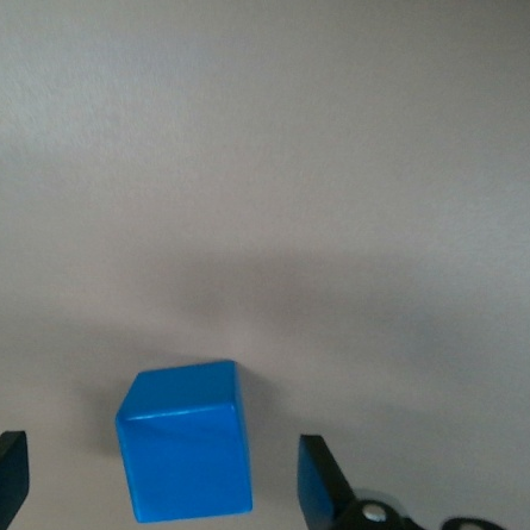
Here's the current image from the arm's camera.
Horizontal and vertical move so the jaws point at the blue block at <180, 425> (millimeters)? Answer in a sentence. Shift 4 mm right and 0 mm up.
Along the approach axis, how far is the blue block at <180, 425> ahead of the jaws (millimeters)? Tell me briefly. 16 mm ahead.
